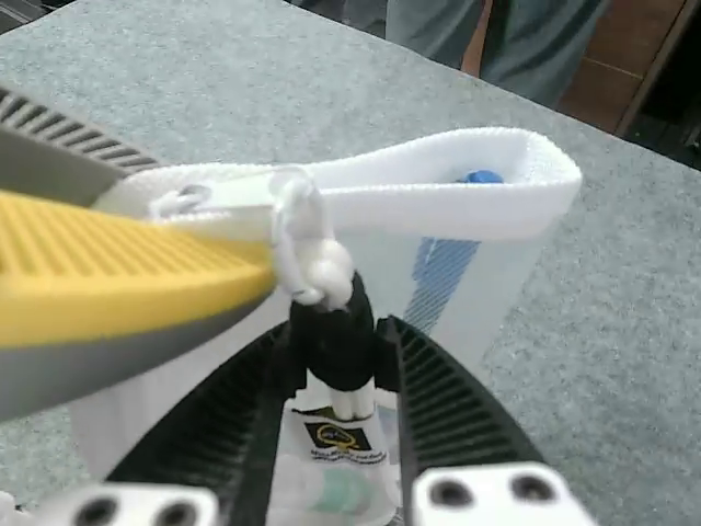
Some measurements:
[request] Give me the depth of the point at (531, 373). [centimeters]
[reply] About 31.2cm from the camera.
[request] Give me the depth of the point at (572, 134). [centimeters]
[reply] About 43.5cm from the camera.
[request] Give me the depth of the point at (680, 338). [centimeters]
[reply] About 32.9cm from the camera.
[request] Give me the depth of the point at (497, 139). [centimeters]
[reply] About 14.3cm from the camera.
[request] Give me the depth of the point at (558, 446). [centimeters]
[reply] About 28.8cm from the camera.
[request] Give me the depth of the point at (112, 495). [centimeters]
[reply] About 7.4cm from the camera.
